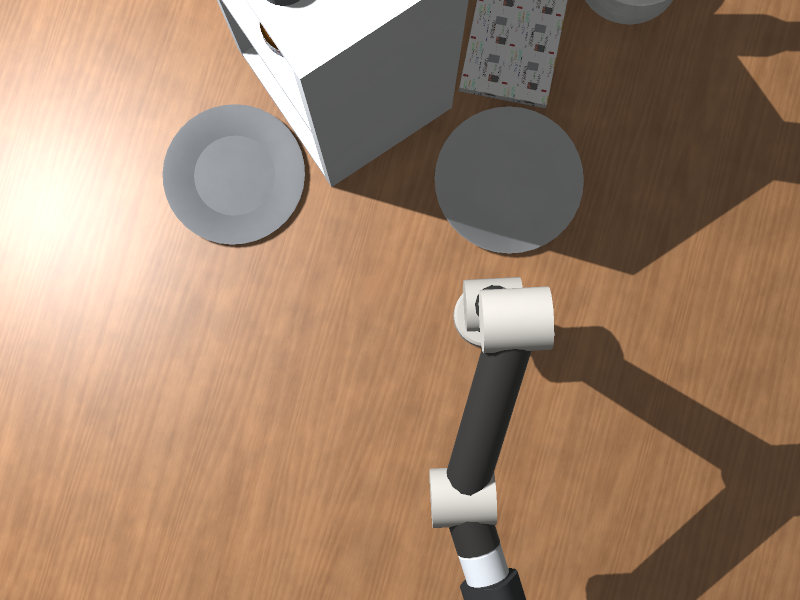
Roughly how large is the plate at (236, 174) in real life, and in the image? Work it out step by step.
Physical size ≈ 22.2 cm
Opposite edges: (163, 174), (304, 174)
Apparent size = 304 - 163 = 141 px
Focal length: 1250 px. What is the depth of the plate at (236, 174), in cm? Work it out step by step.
Distance from the camera = focal length · physical size / apparent size = 1250 · 22.2 / 141 = 196.8 cm
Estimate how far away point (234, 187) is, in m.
1.965
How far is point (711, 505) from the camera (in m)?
1.917
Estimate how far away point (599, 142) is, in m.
1.975
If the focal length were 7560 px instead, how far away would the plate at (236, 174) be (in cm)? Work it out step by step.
Distance from the camera = focal length · physical size / apparent size = 7560 · 22.2 / 141 = 1190.3 cm
